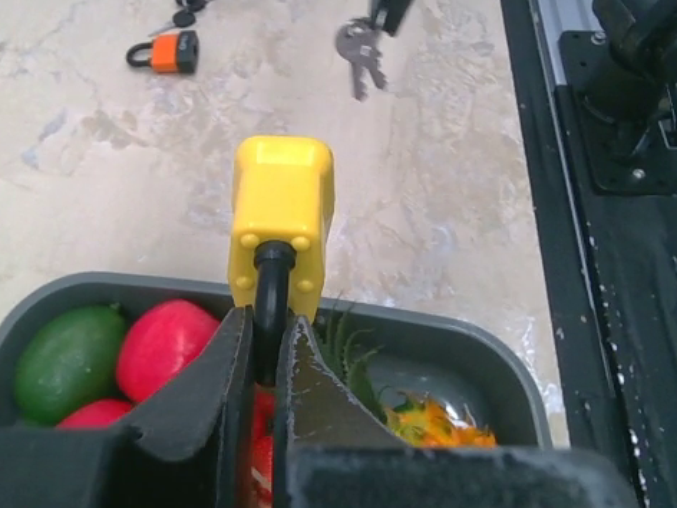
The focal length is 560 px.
### Tell me how far into the scene the small orange padlock near 165,52 sits, measured from the camera. (Unit: inches)
21.0 in.

### Pick the farther one: the spot at 207,147 or the yellow padlock near 283,208.
The spot at 207,147.

### Can you tell me which is farther away, the spot at 577,412 or the spot at 574,43?
The spot at 574,43.

### What is the depth value of the spot at 664,167? (Unit: inches)
19.6 in.

### So how far away from us is the spot at 131,45 in this picture? (Unit: inches)
22.3 in.

### In this picture, how far from the camera is the spot at 562,256? (Unit: inches)
18.4 in.

### What depth does the camera see the spot at 30,243 at? (Unit: inches)
17.7 in.

### If you stretched a string from the small orange padlock near 165,52 straight to the yellow padlock near 283,208, how long would it be? (Unit: inches)
18.3 in.

